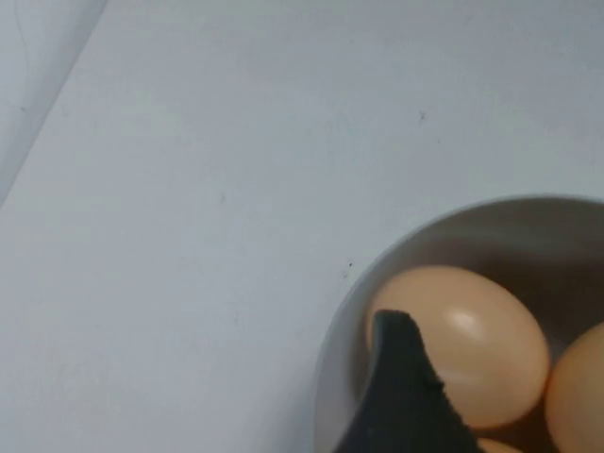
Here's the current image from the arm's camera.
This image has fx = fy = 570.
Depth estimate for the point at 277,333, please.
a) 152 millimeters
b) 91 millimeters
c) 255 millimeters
c
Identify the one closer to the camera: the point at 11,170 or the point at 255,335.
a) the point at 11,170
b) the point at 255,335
b
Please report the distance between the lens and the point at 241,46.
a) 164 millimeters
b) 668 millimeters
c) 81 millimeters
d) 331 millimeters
d
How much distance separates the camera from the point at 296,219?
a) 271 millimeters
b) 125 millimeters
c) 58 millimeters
a
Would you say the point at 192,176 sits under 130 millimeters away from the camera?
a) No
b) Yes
a
